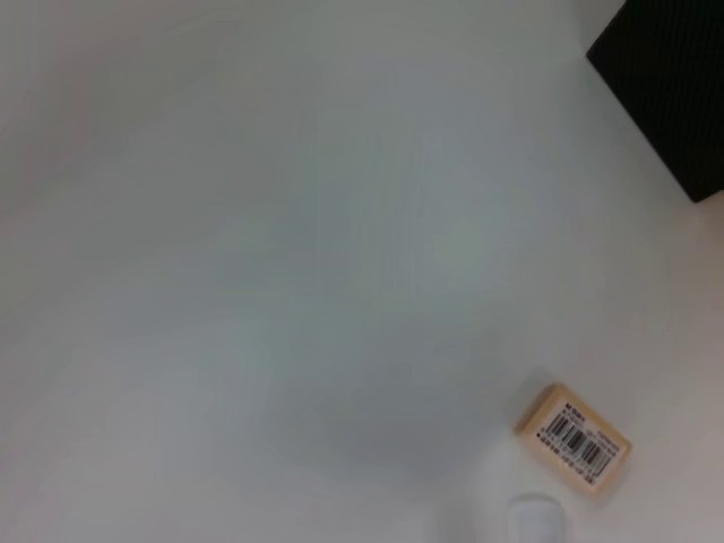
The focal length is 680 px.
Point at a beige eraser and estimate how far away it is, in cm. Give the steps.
Location: (561, 429)
Opposite edges: (553, 465), (597, 414)
Apparent span = √((597 − 553)² + (465 − 414)²) = 67 px
True span ≈ 2.2 cm
Distance = focal length × true span ÷ apparent span = 680 × 2.2 ÷ 67 = 22.3 cm
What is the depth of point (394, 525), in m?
0.227
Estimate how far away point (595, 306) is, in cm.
24.7
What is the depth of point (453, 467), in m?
0.232
